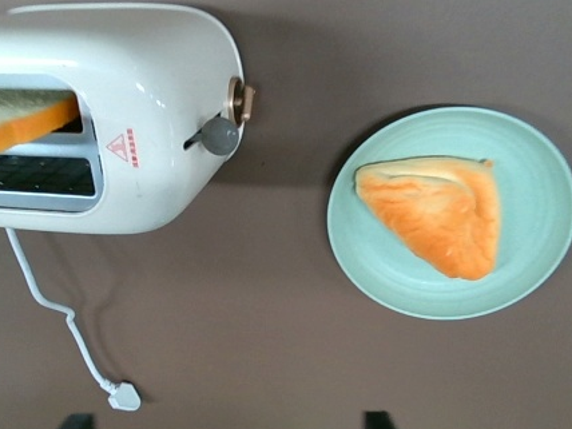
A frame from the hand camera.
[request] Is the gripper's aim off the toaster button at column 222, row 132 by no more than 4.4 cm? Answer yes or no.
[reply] No
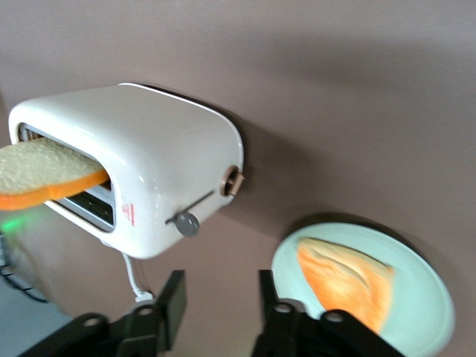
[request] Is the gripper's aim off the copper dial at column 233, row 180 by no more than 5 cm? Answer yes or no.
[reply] Yes
